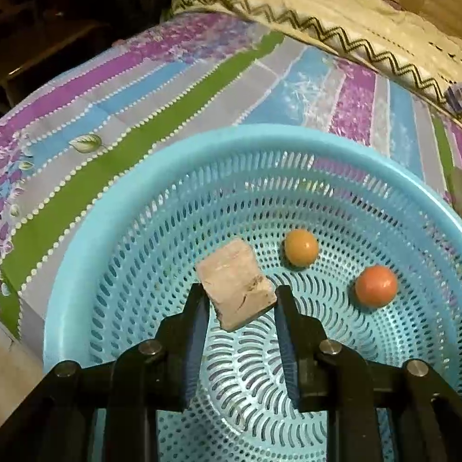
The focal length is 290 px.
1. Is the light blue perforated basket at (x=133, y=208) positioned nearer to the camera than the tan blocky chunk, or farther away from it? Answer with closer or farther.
Farther
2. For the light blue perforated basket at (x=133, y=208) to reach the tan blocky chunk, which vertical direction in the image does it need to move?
Down
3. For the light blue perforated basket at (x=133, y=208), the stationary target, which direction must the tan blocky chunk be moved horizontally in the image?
Left
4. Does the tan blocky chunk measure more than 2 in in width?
No
